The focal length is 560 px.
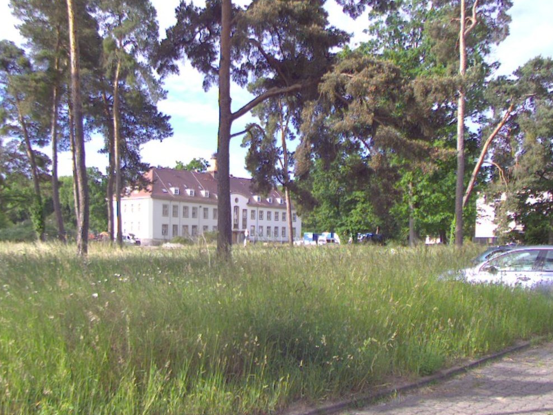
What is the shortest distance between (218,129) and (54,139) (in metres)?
39.3

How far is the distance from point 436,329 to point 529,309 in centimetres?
256

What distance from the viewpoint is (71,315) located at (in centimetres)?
456

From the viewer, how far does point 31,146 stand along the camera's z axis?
169 ft

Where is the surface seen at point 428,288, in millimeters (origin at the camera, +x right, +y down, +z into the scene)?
(2122, 1098, 7974)

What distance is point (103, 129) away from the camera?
48.1 meters

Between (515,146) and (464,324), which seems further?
(515,146)

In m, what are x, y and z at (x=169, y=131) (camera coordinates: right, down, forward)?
(-10.45, -7.07, 54.02)

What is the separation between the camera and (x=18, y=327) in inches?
171

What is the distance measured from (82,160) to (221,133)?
10721 millimetres

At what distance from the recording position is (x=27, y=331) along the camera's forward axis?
16.4 feet

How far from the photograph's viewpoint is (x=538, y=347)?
25.0ft

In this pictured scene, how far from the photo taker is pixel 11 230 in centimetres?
7102

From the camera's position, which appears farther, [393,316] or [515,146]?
[515,146]

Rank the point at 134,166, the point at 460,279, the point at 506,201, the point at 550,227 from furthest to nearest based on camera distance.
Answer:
the point at 550,227 > the point at 506,201 > the point at 134,166 > the point at 460,279

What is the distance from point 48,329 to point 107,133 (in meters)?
45.9

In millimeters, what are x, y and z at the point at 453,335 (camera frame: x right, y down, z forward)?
(2122, 1491, 6842)

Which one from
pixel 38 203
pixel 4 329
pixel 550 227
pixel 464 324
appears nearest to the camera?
pixel 4 329

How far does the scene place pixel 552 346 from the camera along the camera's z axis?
25.6 ft

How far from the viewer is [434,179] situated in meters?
62.6

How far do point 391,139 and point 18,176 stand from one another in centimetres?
5117

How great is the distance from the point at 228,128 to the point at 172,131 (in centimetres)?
3866
